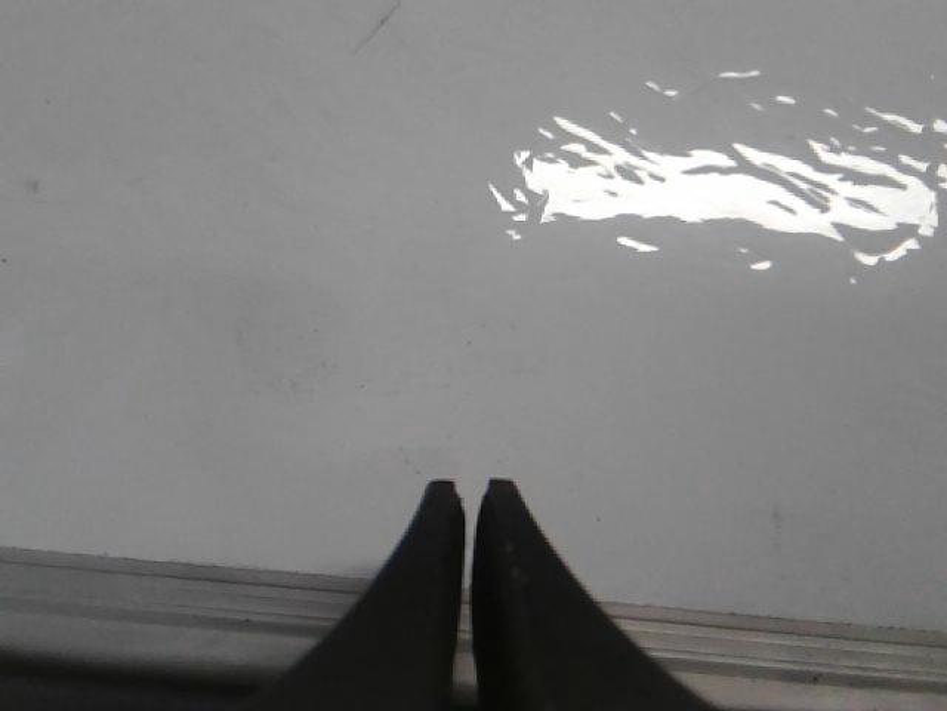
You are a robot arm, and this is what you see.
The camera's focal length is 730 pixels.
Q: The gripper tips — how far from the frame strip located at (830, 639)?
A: 3.5 inches
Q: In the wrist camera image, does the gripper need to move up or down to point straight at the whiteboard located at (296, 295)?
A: up
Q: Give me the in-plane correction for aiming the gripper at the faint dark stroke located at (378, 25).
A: left 0.9 inches; up 3.1 inches
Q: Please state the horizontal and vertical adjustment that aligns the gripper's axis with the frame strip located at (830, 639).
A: right 2.9 inches; down 1.7 inches
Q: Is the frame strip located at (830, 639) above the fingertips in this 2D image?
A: no
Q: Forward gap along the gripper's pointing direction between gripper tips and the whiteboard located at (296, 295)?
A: 2.3 inches
